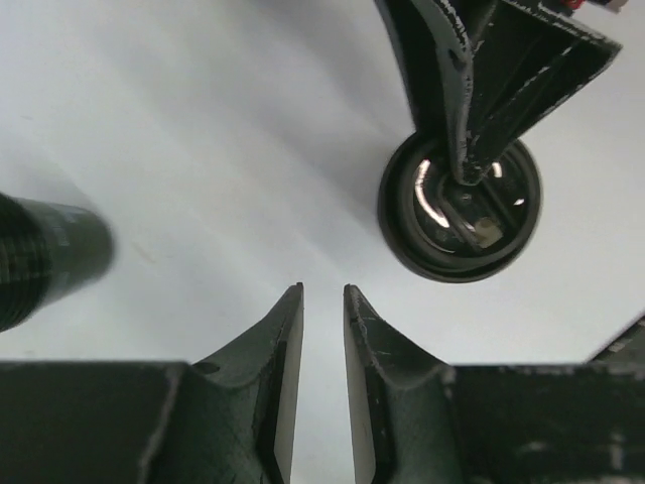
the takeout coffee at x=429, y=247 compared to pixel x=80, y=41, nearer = takeout coffee at x=429, y=247
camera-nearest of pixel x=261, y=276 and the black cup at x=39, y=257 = black cup at x=39, y=257
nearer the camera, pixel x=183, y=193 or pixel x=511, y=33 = pixel x=511, y=33
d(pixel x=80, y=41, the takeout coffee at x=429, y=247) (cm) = 32.8
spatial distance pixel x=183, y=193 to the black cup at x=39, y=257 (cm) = 11.6
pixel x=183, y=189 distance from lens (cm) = 32.6
